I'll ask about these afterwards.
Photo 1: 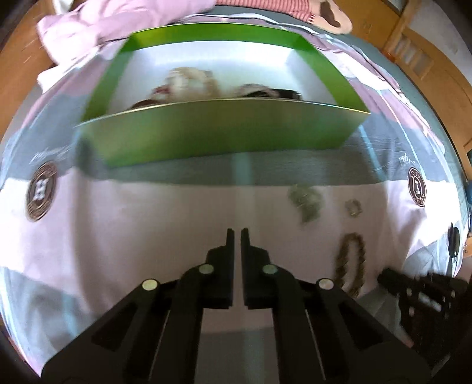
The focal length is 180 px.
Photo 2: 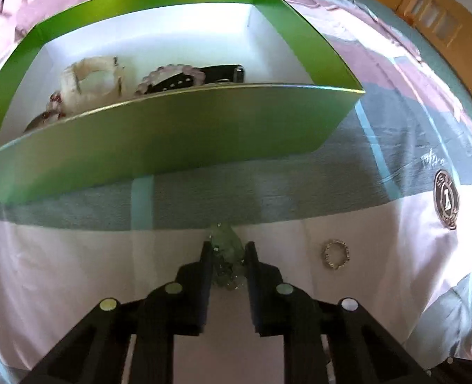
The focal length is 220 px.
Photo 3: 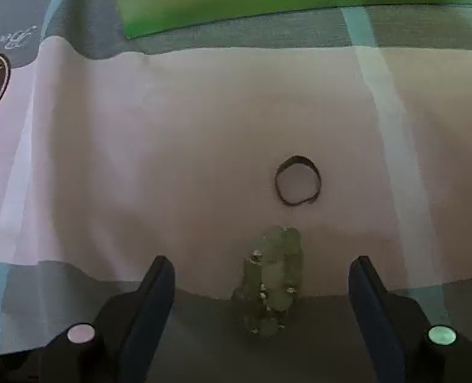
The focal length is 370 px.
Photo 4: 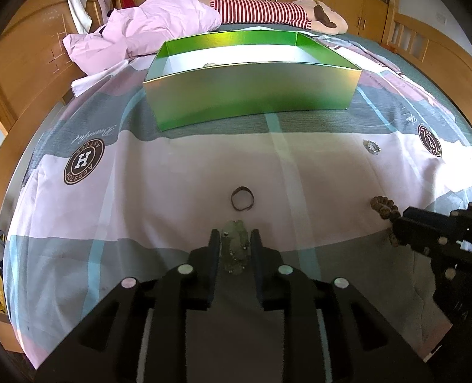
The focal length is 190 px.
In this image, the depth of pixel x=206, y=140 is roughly 8 inches.
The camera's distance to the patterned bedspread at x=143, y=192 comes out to 6 inches.
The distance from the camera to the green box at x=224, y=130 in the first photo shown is 6 inches.
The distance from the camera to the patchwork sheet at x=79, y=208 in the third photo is 6 inches.
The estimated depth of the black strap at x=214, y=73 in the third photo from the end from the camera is 6 inches.
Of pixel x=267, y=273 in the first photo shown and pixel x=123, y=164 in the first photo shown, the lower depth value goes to pixel x=267, y=273 in the first photo shown.
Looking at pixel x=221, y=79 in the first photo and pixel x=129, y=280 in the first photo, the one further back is pixel x=221, y=79 in the first photo.
